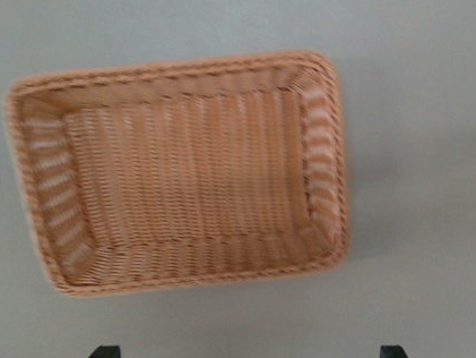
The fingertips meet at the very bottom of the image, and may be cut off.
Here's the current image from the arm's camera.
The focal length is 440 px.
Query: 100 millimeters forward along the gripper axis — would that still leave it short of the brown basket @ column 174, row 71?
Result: yes
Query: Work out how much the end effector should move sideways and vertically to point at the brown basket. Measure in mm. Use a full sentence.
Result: Lining the jaws up with the brown basket requires a translation of 96 millimeters left and 156 millimeters up.
